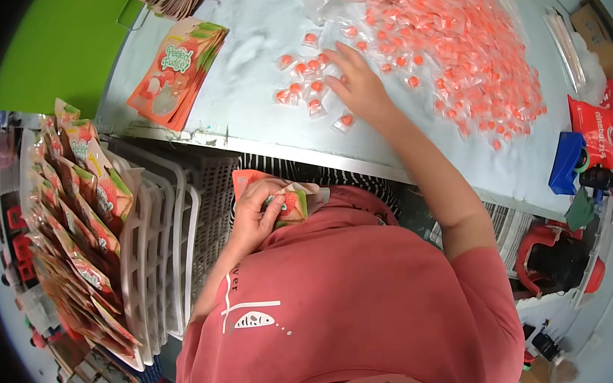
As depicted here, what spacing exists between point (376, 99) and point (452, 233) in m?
0.25

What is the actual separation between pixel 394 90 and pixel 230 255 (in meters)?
0.43

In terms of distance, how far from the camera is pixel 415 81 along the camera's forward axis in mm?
375

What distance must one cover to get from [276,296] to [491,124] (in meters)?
0.54

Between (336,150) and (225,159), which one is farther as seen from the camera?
(225,159)

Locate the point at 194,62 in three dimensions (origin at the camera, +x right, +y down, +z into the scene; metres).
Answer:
(-0.246, -0.272, 0.386)

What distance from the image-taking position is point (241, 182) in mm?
476

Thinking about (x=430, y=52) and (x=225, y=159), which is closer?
(x=430, y=52)

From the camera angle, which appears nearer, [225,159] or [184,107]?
[184,107]

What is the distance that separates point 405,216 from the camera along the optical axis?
3.584 feet

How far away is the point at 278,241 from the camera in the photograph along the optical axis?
342 millimetres

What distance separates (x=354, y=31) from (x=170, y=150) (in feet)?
1.96

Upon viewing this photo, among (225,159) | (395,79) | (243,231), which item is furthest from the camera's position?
(225,159)

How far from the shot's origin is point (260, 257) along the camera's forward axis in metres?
0.28

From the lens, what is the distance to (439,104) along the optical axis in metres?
0.38

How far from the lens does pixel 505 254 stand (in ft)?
1.88

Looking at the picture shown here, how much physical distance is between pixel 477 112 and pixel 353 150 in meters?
0.29

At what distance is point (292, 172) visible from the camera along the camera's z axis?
562mm

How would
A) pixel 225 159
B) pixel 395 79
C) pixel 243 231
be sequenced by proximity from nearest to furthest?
pixel 243 231 → pixel 395 79 → pixel 225 159

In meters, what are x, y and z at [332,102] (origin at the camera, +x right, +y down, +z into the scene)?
(0.046, -0.166, 0.402)

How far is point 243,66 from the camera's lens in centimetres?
39.9

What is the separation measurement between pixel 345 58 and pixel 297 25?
6.13 inches

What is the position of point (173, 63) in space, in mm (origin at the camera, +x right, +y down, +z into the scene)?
(-310, -286, 393)
